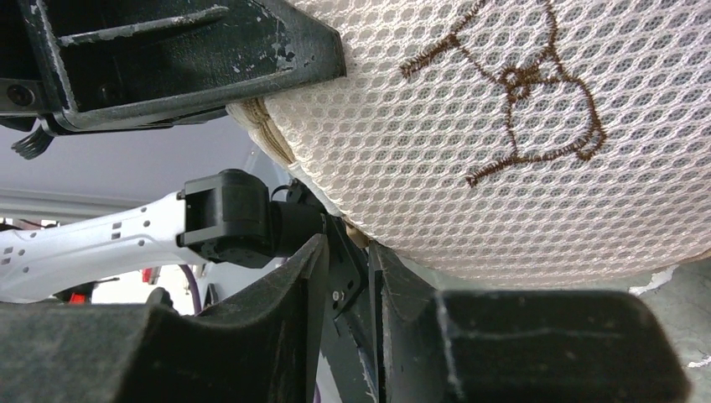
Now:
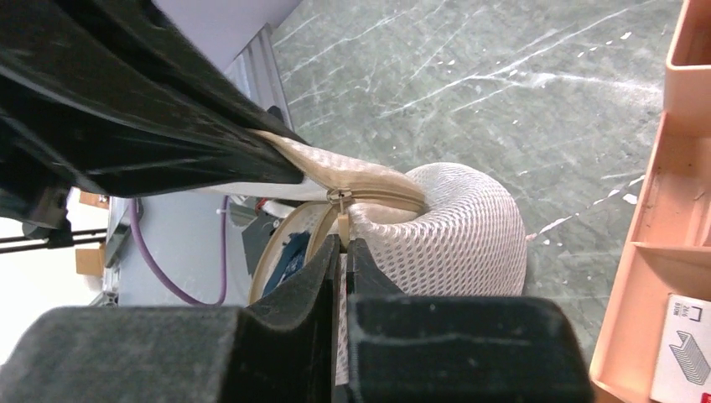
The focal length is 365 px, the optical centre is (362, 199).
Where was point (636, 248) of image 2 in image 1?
out of view
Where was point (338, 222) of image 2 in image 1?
moved
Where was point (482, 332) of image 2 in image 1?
on the gripper
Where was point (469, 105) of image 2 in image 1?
hidden
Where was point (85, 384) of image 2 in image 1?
on the gripper
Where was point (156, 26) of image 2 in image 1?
moved
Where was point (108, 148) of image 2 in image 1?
moved
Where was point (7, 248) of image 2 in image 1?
hidden
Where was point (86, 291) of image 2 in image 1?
hidden
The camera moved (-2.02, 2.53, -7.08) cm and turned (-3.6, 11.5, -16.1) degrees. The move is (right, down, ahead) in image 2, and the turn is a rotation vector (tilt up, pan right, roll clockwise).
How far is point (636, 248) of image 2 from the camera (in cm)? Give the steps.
Same point in image 1: out of view, so can't triangulate
Estimated depth ≈ 20.2 cm
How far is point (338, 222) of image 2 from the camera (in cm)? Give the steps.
Same point in image 1: it moved, so can't triangulate
Estimated depth ≈ 14.5 cm
